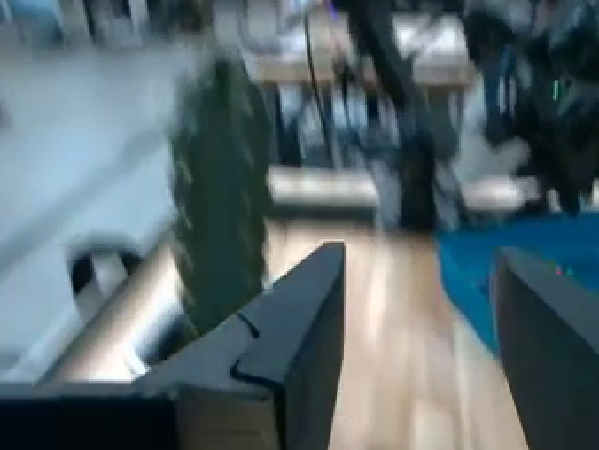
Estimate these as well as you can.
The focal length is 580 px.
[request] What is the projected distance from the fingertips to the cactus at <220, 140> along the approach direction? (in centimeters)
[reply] approx. 23.4 cm
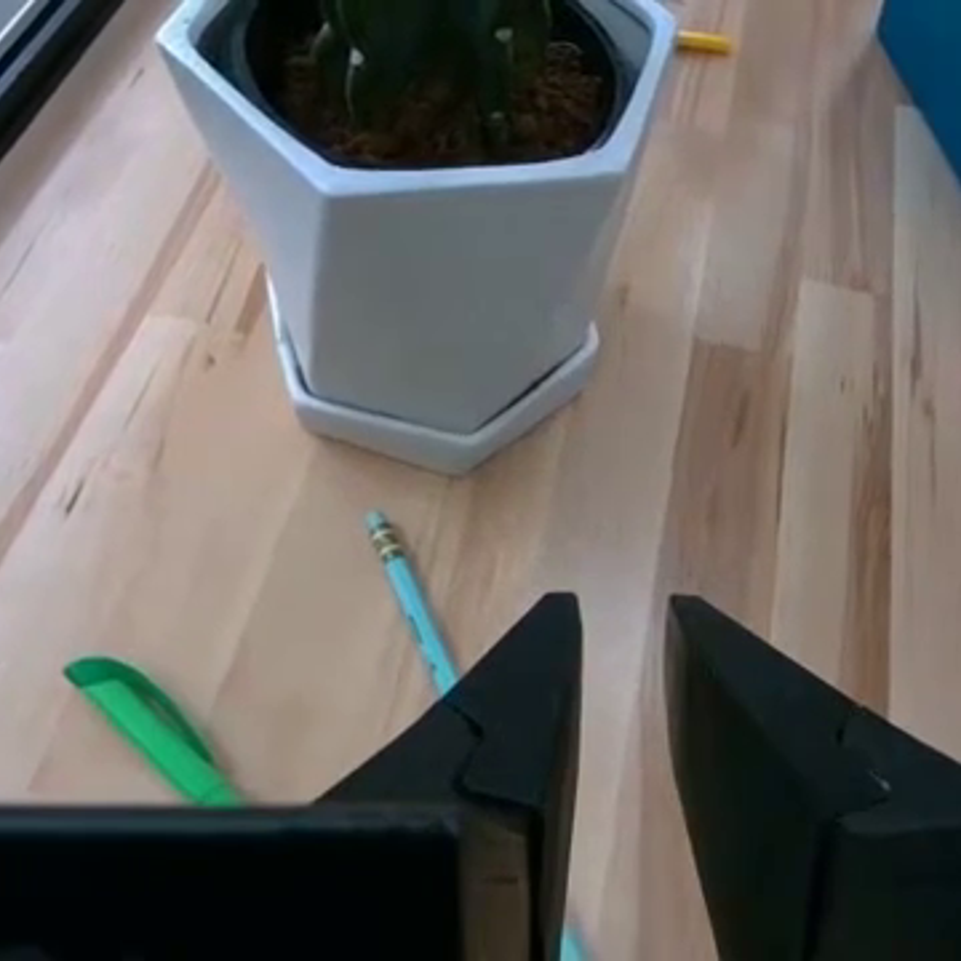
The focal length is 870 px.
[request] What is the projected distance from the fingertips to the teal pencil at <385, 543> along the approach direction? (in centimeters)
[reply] approx. 18.7 cm
